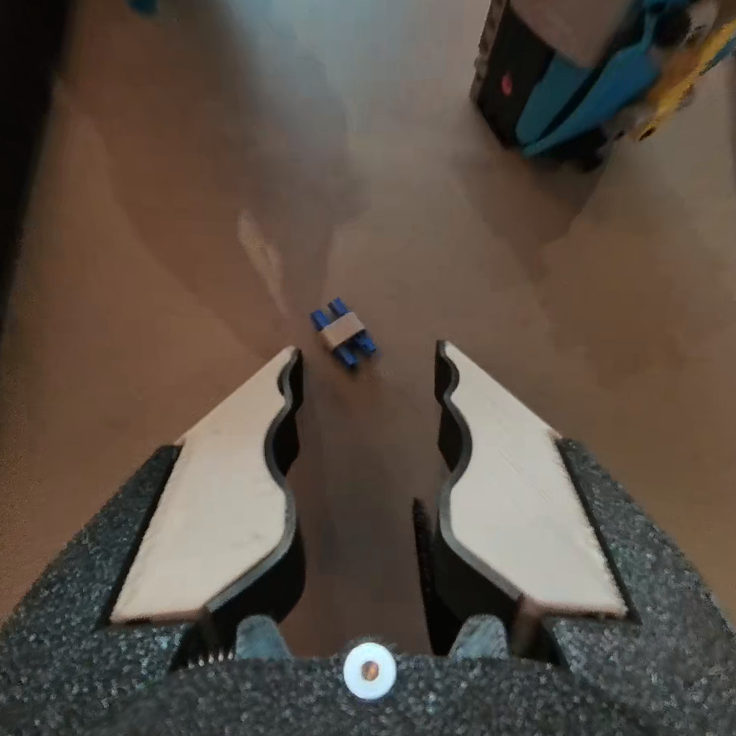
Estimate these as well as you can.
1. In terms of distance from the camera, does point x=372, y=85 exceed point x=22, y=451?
Yes.
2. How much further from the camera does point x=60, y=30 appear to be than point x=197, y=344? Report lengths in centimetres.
About 3.2 cm.
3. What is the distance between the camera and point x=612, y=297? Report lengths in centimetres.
About 17.0 cm.
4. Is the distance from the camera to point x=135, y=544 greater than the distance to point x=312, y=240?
No.
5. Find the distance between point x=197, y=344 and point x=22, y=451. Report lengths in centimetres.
About 6.8 cm.
